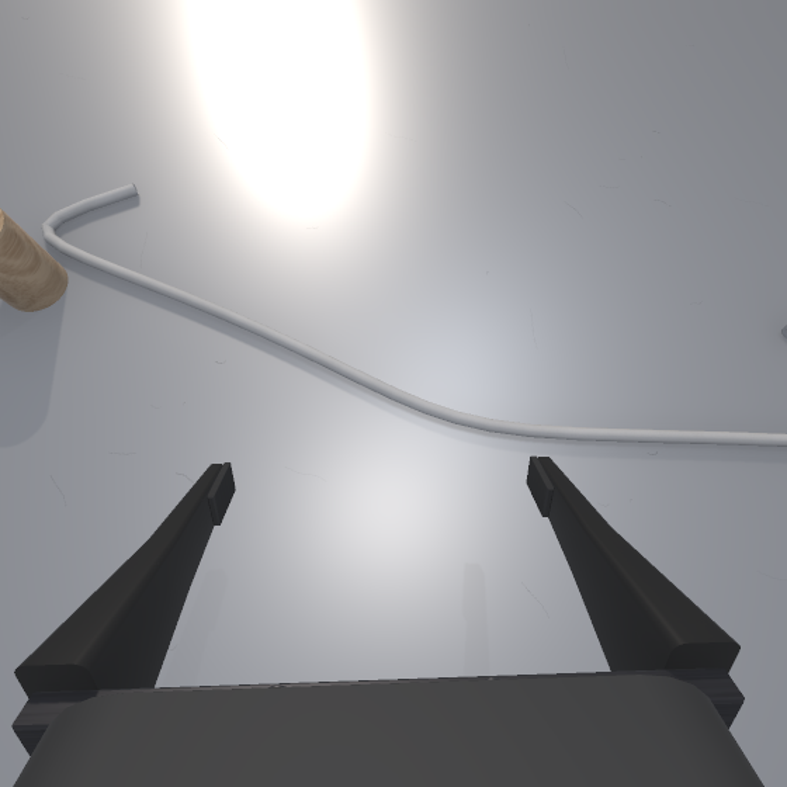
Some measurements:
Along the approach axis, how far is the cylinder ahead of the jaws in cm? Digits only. 9.7
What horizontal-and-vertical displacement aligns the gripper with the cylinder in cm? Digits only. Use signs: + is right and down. [-15.9, -4.5]
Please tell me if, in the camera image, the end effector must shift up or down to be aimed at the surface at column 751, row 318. up
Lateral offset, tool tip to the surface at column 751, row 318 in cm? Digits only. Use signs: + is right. 19.2
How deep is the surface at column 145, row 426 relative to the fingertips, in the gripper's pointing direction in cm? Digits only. 6.4
